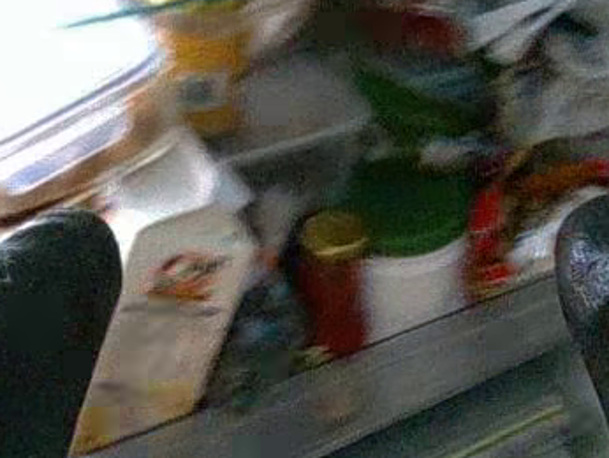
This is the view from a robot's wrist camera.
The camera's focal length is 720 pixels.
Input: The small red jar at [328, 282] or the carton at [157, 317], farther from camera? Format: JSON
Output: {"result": "small red jar"}
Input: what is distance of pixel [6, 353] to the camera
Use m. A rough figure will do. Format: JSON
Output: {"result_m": 0.07}
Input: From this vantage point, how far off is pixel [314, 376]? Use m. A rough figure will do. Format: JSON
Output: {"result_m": 0.47}
